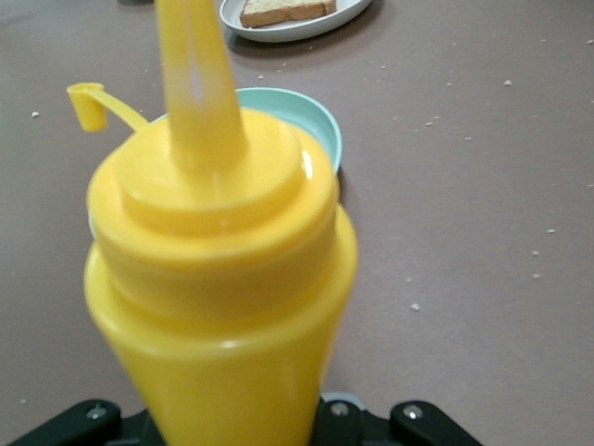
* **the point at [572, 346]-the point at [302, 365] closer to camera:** The point at [302, 365].
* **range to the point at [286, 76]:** 440 mm.
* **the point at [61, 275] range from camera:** 323 mm.
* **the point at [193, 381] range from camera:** 71 mm.
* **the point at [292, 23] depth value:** 502 mm.
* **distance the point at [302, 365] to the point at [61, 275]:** 305 mm.
